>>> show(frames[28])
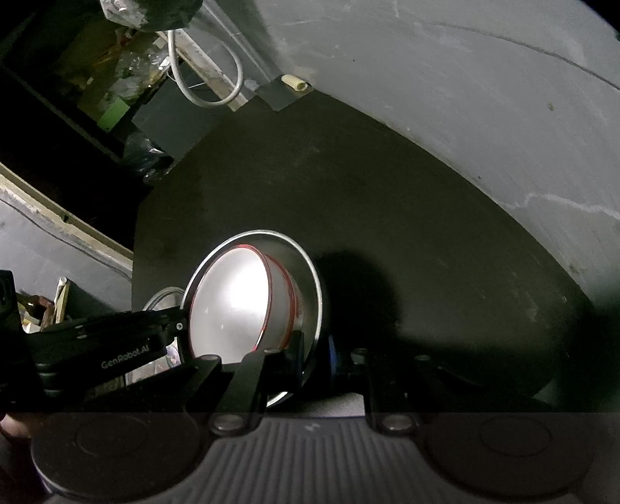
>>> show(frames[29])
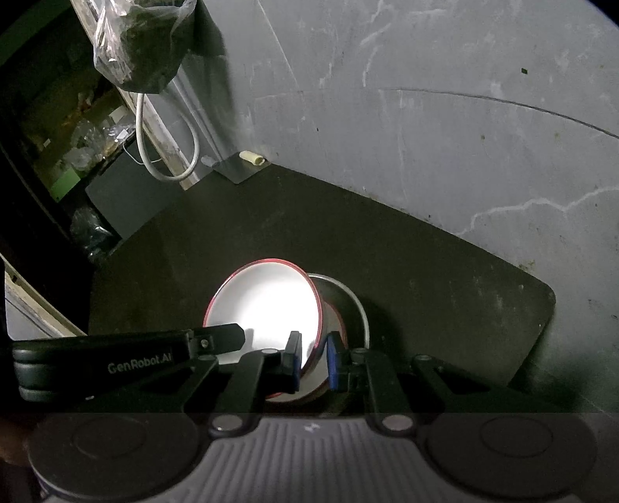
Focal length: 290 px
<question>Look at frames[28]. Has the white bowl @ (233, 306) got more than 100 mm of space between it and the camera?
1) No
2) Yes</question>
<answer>2</answer>
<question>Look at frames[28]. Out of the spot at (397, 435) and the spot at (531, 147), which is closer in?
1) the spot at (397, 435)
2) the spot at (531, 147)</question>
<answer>1</answer>
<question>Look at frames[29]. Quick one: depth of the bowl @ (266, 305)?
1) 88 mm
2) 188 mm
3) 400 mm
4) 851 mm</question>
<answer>2</answer>
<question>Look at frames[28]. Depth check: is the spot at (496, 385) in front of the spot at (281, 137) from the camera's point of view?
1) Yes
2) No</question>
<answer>1</answer>
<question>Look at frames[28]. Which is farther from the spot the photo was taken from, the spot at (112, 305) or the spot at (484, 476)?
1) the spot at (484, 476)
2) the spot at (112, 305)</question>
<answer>2</answer>
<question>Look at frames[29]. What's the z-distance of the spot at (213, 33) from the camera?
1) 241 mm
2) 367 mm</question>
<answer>2</answer>
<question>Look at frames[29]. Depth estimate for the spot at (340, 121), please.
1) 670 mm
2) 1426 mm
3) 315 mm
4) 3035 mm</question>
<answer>3</answer>
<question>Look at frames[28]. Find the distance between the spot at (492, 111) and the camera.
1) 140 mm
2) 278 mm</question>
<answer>1</answer>
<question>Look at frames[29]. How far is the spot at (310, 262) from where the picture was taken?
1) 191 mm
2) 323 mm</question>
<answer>2</answer>
